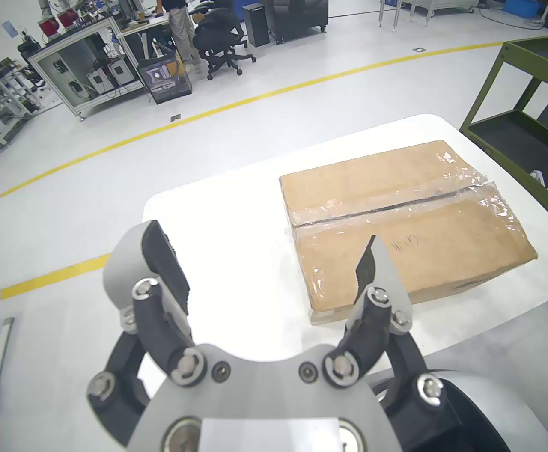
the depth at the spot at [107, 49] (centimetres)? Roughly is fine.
215 cm, roughly.
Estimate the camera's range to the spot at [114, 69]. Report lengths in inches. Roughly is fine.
Somewhere near 89 in.
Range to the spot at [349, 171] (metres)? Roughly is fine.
Approximately 0.30 m.
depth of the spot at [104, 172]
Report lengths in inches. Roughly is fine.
Approximately 65 in.
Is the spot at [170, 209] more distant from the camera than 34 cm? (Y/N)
Y
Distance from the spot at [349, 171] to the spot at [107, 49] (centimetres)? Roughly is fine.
335 cm or so.
